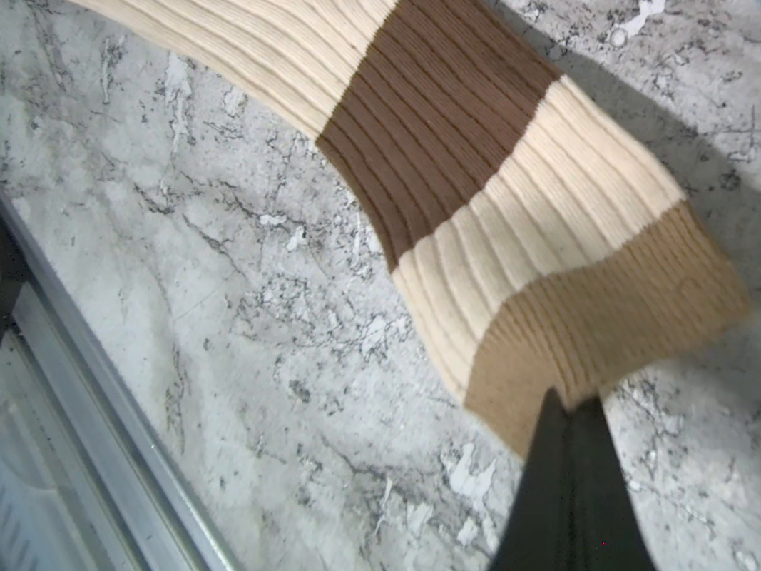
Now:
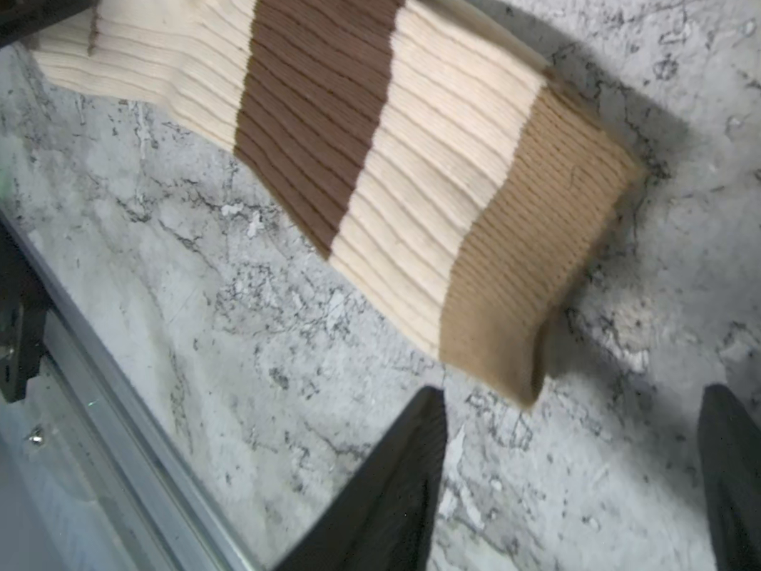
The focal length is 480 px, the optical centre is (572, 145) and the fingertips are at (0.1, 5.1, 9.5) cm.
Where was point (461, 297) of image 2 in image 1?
[503, 336]
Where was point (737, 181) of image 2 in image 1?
out of view
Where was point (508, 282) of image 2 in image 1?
[566, 339]
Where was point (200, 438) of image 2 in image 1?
[195, 439]
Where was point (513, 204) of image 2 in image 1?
[602, 279]
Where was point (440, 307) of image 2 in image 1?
[477, 344]
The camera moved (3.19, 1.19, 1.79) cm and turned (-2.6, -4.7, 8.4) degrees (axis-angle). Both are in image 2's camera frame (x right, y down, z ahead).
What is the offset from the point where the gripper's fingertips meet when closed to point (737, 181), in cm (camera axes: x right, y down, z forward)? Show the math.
In image 1: out of view, so can't triangulate
Estimated depth ≈ 9.9 cm
Right of the camera = (x − centre x) × depth ÷ focal length = (737 − 572) × 9.9 ÷ 480 = 3.4 cm
Down from the camera = (y − centre y) × depth ÷ focal length = (181 − 145) × 9.9 ÷ 480 = 0.7 cm
From the fingertips = (right, down, depth) − fingertips = (3.4, 0.7, 9.9) − (0.1, 5.1, 9.5) = (3.3, -4.4, 0.4) cm
Between the fingers? no
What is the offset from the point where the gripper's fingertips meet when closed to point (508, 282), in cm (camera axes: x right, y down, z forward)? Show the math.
In image 1: (566, 339)
Lens distortion: small
Corrected for the turn = (566, 339) rotated by (2.6, 4.7, -8.4) degrees = (632, 311)
Shift in x = 632 − 508 = 124 px
Pixels from centre = 632 − 572 = 60 px
Depth = (focal length × move right − pixels from centre × move ahead) ÷ shift = (480 × 3.19 − 60 × 1.79) ÷ 124 = (1531.2 − 107.4) ÷ 124 = 1423.8 ÷ 124 = 11.5 cm
Right of the camera ≈ -1.5 cm
Down from the camera ≈ 3.1 cm
From the fingertips = (right, down, depth) − fingertips = (-1.5, 3.1, 11.5) − (0.1, 5.1, 9.5) = (-1.6, -2.0, 2.0) cm
Between the fingers? no
